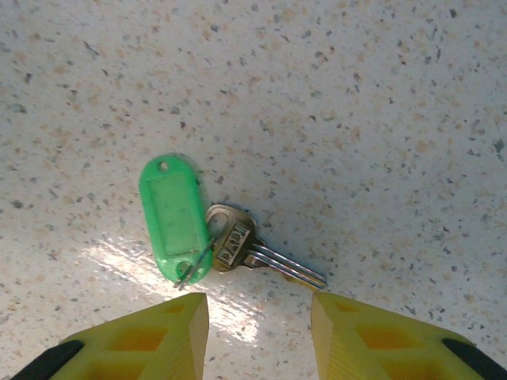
Am I, at my fingertips, closer than 1 centimetre to the key at (238, 245)?
No

